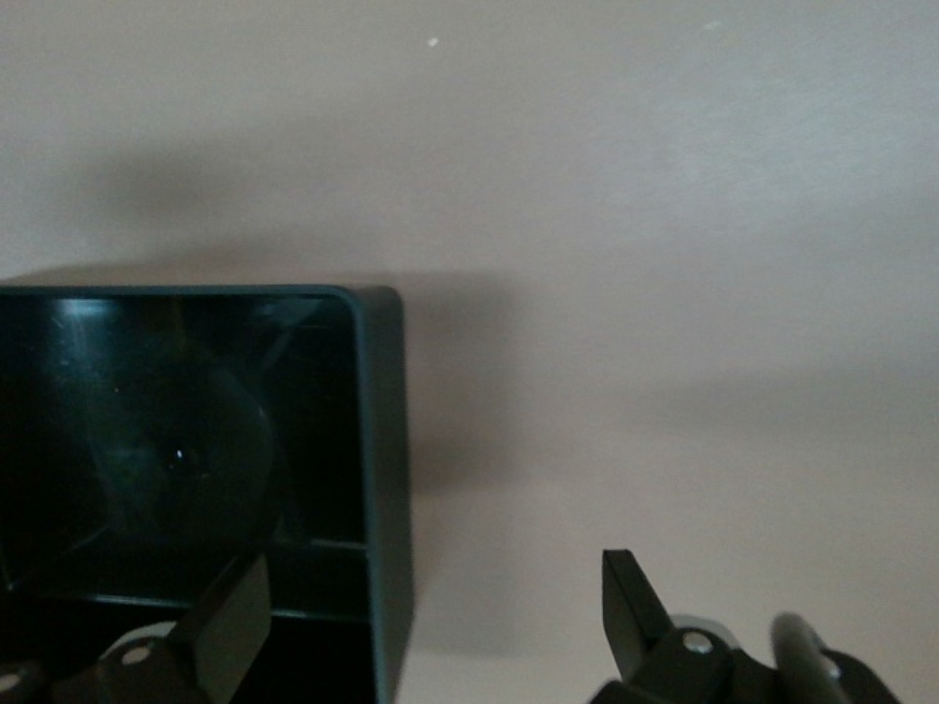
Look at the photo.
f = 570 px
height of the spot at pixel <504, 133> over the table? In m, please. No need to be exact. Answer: 0.00 meters
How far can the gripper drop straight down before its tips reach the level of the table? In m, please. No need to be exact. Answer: 0.17 meters
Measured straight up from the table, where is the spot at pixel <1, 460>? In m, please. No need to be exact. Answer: 0.02 meters
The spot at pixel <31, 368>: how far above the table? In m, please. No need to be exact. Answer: 0.02 meters
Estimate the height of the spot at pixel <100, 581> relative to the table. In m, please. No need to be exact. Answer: 0.02 meters
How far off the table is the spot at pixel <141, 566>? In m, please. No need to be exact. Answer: 0.02 meters
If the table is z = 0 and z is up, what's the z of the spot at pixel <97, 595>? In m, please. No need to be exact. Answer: 0.02 meters
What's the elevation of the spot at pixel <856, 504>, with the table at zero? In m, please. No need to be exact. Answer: 0.00 meters
